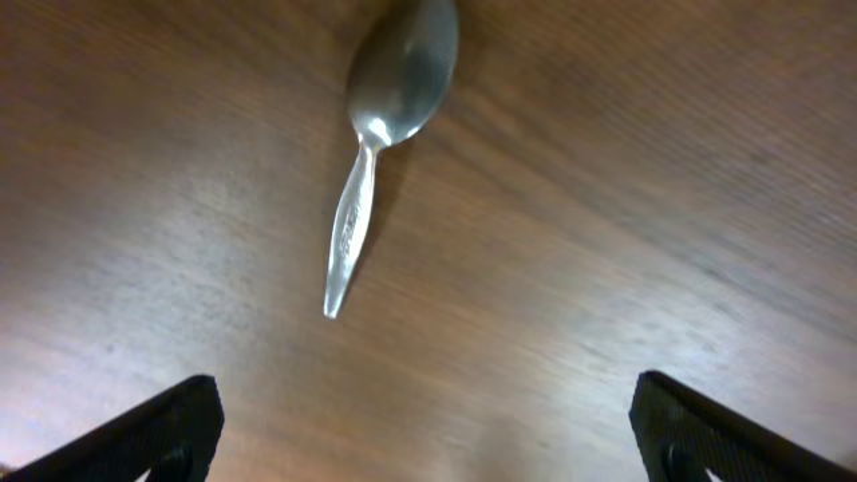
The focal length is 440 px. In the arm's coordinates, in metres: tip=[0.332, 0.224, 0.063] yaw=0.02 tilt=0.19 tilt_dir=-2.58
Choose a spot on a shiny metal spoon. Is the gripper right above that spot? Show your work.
Shiny metal spoon: at (403, 66)
Where the gripper would land: (461, 231)
Error right in the picture ≈ -0.017 m
Error up in the picture ≈ 0.057 m
Picture right, in the arm's axes = (cos(yaw), sin(yaw)) = (cos(0.02), sin(0.02)) = (1.000, 0.020)
Picture up, in the arm's axes = (-sin(yaw), cos(yaw)) = (-0.020, 1.000)
Move = error right · picture right + error up · picture up = -0.017 · (1.000, 0.020) + 0.057 · (-0.020, 1.000) = (-0.018, 0.057) m
Target = tip + move = (0.332, 0.224) + (-0.018, 0.057) = (0.314, 0.281) m
Distance to move = √((-0.018)² + 0.057²) = 0.060 m
Lined up (within 0.02 m)? 0.060 ≥ 0.02, so no
